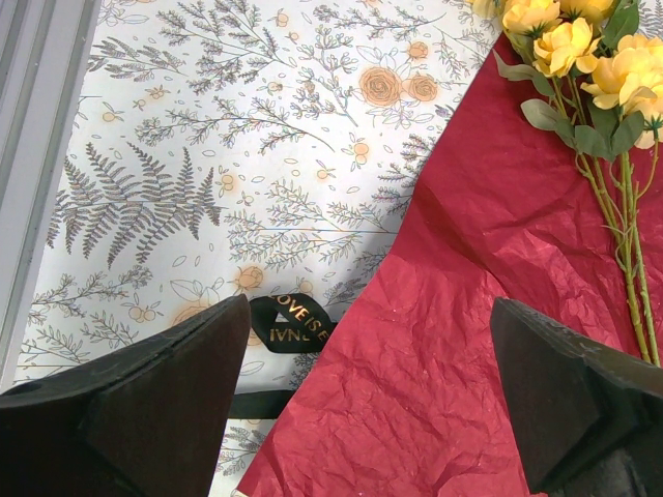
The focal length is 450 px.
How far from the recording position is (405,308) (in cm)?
34.1

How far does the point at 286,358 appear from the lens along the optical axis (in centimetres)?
35.2

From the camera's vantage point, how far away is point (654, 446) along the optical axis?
0.058 meters

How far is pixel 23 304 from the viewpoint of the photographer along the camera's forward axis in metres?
0.348

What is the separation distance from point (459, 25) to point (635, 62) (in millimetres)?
165

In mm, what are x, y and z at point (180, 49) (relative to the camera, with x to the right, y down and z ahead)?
(-128, -170, 394)

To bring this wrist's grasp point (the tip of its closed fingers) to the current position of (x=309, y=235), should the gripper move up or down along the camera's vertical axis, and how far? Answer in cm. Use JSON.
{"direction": "up", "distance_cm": 3.1}

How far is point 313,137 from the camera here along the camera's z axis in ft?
1.282

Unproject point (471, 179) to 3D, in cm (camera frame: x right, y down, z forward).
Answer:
(12.8, -6.3, 39.6)

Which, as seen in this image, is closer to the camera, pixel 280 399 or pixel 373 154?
pixel 280 399

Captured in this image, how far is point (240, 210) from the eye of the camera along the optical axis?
37.2cm

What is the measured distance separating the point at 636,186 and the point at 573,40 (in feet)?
0.492

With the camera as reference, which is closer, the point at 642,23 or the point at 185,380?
the point at 185,380

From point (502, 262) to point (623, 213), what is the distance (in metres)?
0.134

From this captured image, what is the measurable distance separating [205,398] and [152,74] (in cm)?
34.8

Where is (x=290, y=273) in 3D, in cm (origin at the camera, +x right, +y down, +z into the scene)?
(-3.2, 2.1, 36.5)

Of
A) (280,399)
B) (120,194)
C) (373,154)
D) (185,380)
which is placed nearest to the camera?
(185,380)

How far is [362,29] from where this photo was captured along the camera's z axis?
41.7 centimetres

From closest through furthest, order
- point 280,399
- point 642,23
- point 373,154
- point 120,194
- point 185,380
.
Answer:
point 185,380 < point 280,399 < point 120,194 < point 373,154 < point 642,23

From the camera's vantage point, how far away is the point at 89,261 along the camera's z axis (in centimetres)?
35.4

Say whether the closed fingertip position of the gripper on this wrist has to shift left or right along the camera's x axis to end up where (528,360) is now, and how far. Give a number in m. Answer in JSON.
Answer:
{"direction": "right", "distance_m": 0.037}

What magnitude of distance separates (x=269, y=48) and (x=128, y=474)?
15.32 inches

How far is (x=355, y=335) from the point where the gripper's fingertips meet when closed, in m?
0.189

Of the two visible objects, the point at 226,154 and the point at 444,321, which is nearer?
the point at 444,321

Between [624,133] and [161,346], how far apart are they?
434 mm

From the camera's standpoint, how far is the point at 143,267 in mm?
356

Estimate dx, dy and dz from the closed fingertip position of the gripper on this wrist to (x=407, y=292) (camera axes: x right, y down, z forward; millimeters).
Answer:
(46, 14, 191)
